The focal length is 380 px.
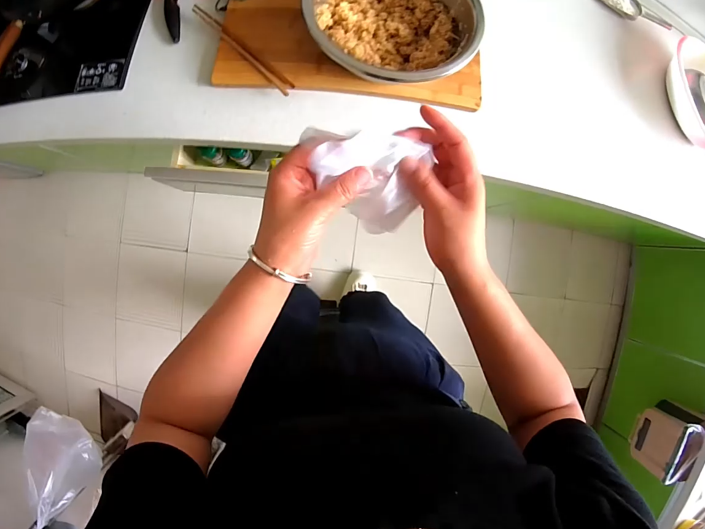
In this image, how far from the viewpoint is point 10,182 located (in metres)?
1.161

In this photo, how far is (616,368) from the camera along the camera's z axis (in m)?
1.313

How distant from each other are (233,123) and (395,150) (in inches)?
14.24

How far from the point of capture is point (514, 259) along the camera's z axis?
1.361m

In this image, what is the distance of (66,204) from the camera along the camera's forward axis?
3.823ft

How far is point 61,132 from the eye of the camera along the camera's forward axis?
1.835 ft

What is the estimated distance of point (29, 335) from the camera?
114.7cm

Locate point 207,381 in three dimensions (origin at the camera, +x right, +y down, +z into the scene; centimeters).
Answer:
(-12.6, 10.3, 30.2)

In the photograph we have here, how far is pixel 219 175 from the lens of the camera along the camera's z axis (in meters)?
0.664

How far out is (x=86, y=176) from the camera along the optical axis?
1.183 m

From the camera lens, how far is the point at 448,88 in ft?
1.774

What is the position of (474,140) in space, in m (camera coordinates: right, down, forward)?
(0.196, -0.197, 0.559)

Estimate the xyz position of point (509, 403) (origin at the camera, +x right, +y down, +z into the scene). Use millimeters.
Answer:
(168, 146, 356)
